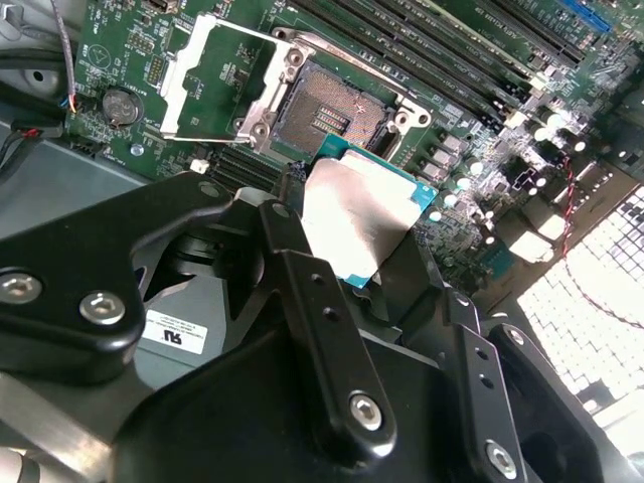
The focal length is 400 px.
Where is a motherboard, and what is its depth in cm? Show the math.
Location: (481, 98)
Opposite edges: (79, 146), (637, 146)
Size in the image = 637 - 79 = 558 px
Actual size ≈ 33.2 cm
Depth = focal length * actual size / size in the image = 400 * 33.2 / 558 = 23.8 cm
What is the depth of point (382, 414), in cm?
6.4
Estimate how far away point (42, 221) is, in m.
0.199
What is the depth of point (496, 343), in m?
0.112
